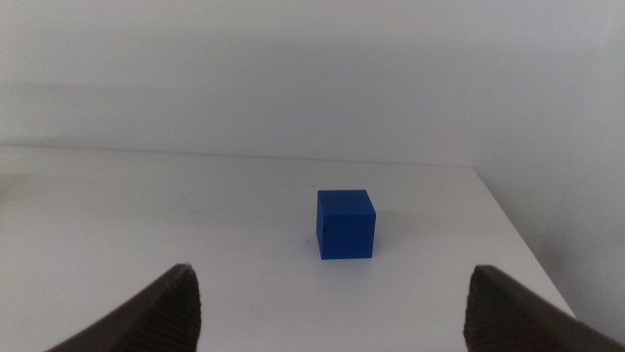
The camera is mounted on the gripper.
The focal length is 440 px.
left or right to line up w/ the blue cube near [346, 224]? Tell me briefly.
For the blue cube near [346, 224], it's right.

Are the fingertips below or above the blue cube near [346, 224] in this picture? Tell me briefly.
In the picture, the fingertips are below the blue cube near [346, 224].

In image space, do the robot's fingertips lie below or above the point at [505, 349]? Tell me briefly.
The robot's fingertips appear above the point at [505, 349] in the picture.

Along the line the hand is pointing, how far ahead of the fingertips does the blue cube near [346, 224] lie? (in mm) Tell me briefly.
Something like 273mm.

